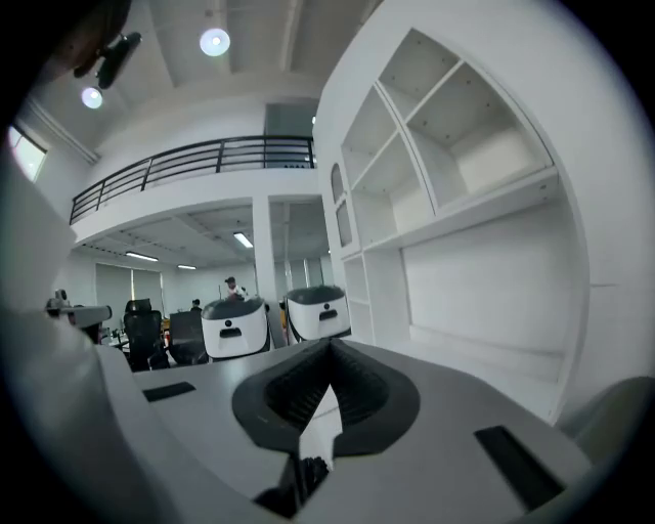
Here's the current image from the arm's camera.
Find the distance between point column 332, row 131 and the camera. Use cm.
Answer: 149 cm
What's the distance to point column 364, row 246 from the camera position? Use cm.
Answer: 72 cm
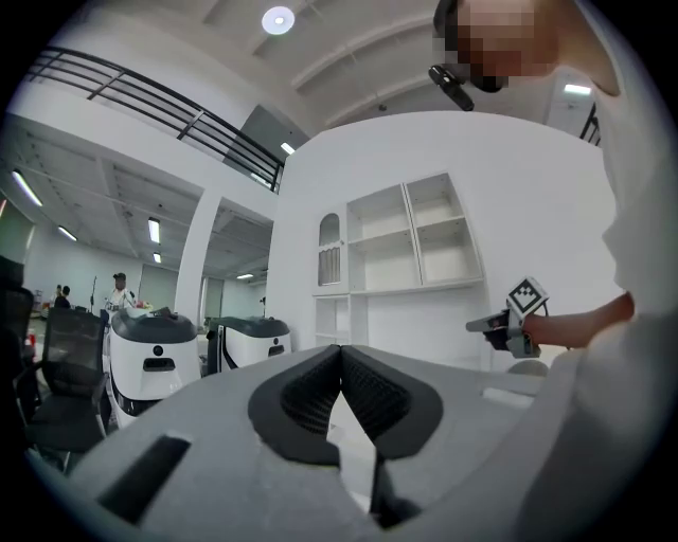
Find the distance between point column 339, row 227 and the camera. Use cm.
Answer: 108 cm
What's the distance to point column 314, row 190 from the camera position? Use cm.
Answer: 177 cm
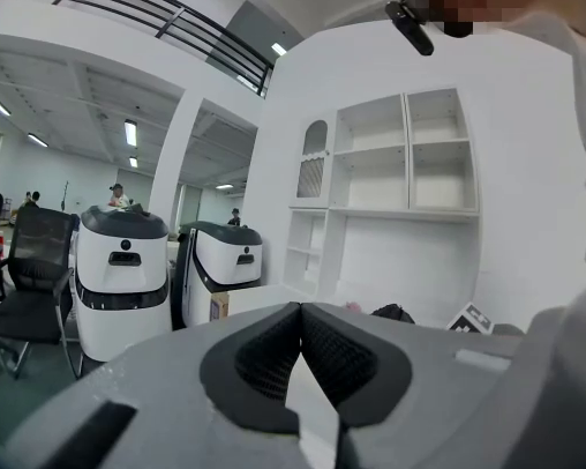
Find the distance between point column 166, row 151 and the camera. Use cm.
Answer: 134 cm
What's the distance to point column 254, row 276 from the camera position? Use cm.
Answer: 140 cm
